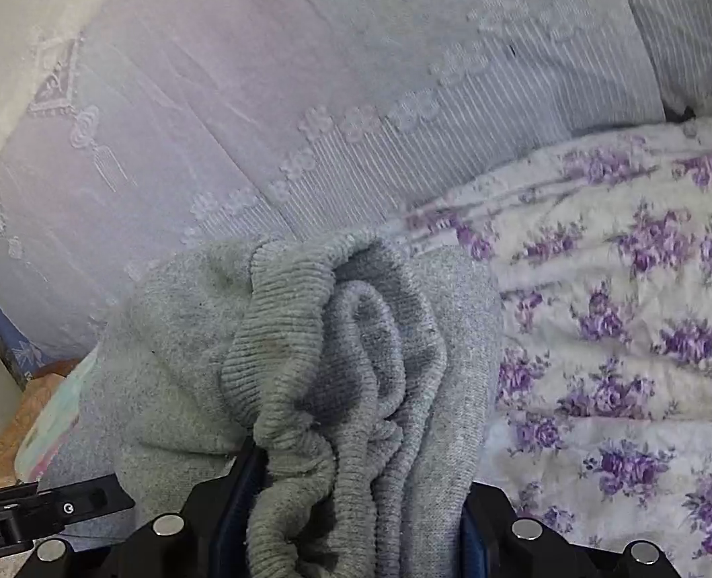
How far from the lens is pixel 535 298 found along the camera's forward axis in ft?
0.984

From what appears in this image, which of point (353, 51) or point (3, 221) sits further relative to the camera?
point (3, 221)

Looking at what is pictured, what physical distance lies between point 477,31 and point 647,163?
17.5 centimetres

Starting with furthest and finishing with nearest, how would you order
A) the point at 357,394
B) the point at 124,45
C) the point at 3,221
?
the point at 3,221
the point at 124,45
the point at 357,394

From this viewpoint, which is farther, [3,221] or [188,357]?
[3,221]

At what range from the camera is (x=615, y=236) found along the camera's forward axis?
0.266 m

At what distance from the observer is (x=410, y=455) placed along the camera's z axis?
0.091 meters

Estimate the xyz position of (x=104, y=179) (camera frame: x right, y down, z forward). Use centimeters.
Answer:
(-40.7, -19.2, 57.6)

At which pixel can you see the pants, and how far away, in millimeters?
(335, 369), 91 millimeters

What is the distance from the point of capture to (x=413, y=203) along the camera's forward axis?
0.422 m

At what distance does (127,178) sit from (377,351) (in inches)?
24.35

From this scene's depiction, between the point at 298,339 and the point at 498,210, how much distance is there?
30.2 cm

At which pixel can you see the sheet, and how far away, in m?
[685, 322], 0.213 m

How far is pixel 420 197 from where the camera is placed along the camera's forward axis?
412mm

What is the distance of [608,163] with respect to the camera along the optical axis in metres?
0.291

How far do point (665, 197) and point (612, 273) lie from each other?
0.082m

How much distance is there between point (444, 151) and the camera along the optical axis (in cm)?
36.9

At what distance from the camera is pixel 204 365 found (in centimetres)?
10.8

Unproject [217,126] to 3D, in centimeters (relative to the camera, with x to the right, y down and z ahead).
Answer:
(-17.1, -20.8, 47.4)
